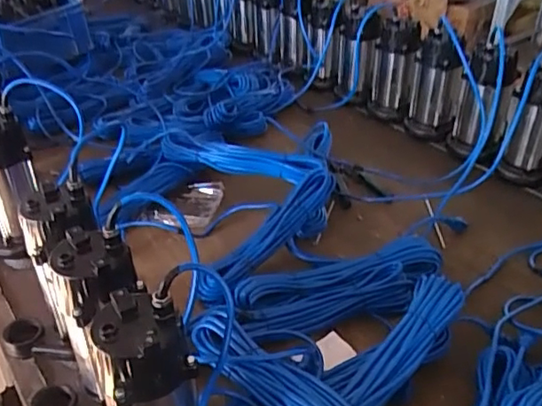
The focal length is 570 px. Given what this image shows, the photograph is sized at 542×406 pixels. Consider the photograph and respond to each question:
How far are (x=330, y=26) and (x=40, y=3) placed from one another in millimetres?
887

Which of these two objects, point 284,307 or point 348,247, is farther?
point 348,247

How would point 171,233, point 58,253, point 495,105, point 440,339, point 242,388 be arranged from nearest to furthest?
point 58,253
point 242,388
point 440,339
point 171,233
point 495,105

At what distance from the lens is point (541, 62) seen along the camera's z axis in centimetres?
113.8

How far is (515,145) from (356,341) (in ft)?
2.003

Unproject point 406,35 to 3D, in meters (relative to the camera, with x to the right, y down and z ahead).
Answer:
(0.327, -0.405, 1.444)

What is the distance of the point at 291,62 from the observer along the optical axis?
1.888m

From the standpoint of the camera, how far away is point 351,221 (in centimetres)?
117.6

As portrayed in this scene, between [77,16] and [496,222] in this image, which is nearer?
[496,222]

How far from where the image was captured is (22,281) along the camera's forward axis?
3.308ft

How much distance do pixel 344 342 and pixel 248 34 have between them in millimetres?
1371

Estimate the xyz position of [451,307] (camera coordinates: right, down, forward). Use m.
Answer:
(0.248, 0.146, 0.786)

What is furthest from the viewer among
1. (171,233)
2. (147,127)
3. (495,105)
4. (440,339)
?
(147,127)

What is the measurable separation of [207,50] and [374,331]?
1.148m

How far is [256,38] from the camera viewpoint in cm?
197.1

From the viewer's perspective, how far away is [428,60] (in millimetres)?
1380

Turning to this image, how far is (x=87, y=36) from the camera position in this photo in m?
1.748

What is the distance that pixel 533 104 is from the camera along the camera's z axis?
46.62 inches

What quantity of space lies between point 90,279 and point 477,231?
2.544ft

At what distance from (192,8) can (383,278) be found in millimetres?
1747

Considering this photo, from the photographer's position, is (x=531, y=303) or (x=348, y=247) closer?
(x=531, y=303)

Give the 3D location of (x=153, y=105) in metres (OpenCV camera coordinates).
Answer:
(-0.314, -0.255, 1.503)

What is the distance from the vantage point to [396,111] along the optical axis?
60.25 inches
